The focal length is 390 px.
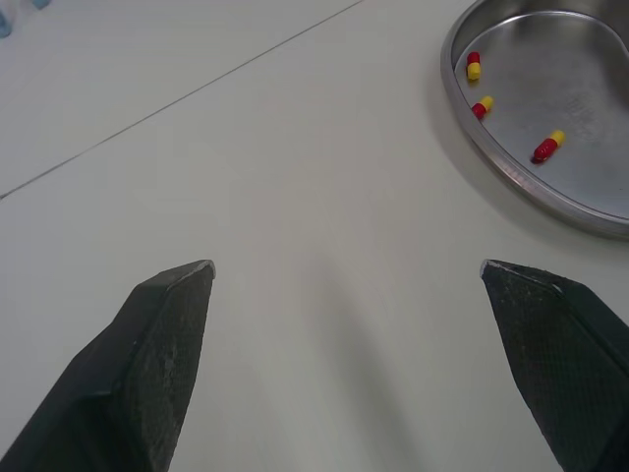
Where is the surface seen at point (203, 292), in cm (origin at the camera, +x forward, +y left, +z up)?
(9.5, 2.9, -1.4)

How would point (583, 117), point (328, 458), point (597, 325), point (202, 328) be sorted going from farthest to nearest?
point (583, 117), point (328, 458), point (202, 328), point (597, 325)

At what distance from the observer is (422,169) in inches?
8.49

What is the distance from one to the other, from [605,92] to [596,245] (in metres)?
0.091

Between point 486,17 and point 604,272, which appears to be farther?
point 486,17

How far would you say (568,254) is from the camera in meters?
0.175

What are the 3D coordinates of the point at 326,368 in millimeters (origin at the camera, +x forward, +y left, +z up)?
(174, -3, -61)

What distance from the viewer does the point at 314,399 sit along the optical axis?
169 millimetres

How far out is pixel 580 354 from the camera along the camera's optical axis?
0.065 meters

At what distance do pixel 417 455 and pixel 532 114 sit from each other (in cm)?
18.3

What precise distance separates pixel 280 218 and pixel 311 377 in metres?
0.086

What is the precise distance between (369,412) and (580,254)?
11.8cm

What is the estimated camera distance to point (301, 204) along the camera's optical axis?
0.717ft

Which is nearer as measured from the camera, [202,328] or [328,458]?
[202,328]

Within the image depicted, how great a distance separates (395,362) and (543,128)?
148mm

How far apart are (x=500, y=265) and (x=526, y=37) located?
202 mm

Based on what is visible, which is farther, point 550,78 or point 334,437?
point 550,78

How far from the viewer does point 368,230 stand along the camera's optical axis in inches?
8.00

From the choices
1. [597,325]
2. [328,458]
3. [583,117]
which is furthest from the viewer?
[583,117]

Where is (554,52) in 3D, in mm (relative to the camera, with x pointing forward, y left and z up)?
(224, -137, 106)

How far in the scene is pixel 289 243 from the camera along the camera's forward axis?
0.680ft

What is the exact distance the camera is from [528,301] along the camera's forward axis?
8.1 cm

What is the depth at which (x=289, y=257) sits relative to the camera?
0.203 m
